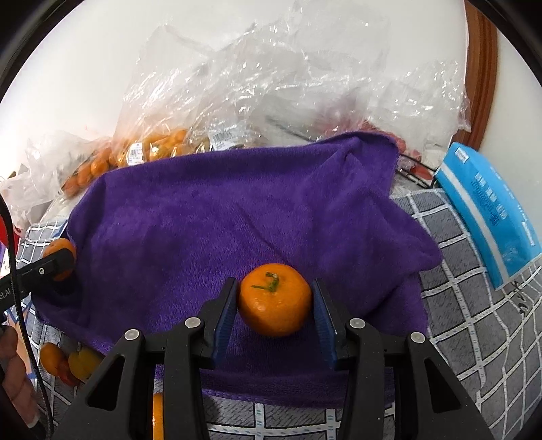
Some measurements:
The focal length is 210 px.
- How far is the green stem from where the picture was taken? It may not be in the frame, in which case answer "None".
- approximately 101 mm
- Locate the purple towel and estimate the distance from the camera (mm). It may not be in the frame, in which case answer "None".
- 220,210, 192 mm
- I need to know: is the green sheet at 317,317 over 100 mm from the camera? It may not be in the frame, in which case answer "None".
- None
